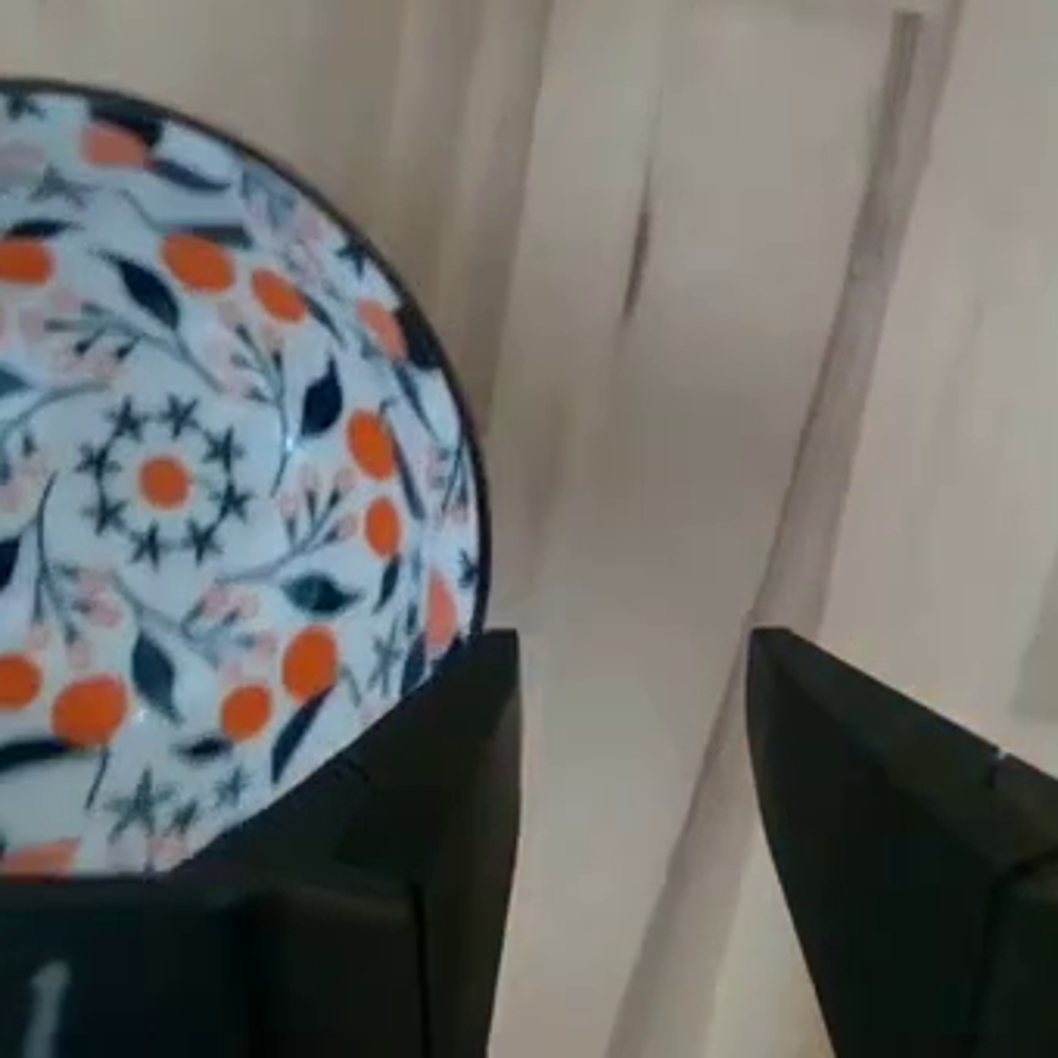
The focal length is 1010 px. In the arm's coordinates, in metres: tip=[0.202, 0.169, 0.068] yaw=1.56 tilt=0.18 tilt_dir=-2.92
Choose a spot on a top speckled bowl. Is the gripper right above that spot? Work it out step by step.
Top speckled bowl: pixel (38, 502)
Where the gripper would land: (623, 532)
Error right in the image: about -0.104 m
Error up in the image: about 0.008 m
Image right, in the arm's axes = (cos(yaw), sin(yaw)) = (cos(1.56), sin(1.56)) = (0.011, 1.000)
Image up, in the arm's axes = (-sin(yaw), cos(yaw)) = (-1.000, 0.011)
Move = error right * image right + error up * image up = -0.104 * (0.011, 1.000) + 0.008 * (-1.000, 0.011) = (-0.009, -0.104) m
Target = tip + move = (0.202, 0.169) + (-0.009, -0.104) = (0.193, 0.065) m
Length of the move = sqrt((-0.009)^2 + (-0.104)^2) = 0.104 m
Lined up (within 0.02 m)? 0.104 >= 0.02, so no
